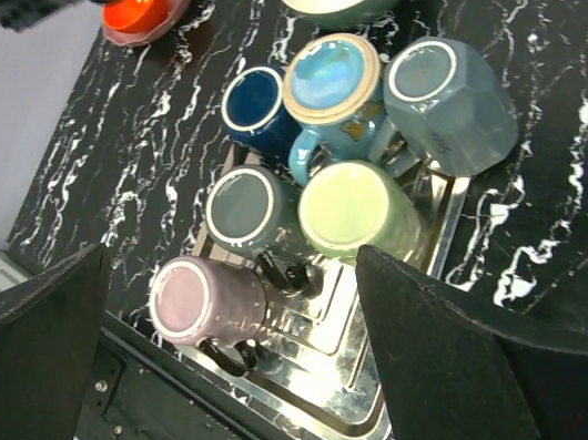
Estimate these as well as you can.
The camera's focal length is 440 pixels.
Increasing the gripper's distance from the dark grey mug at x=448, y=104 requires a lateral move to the left.
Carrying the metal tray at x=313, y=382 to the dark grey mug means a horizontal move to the right in the frame.
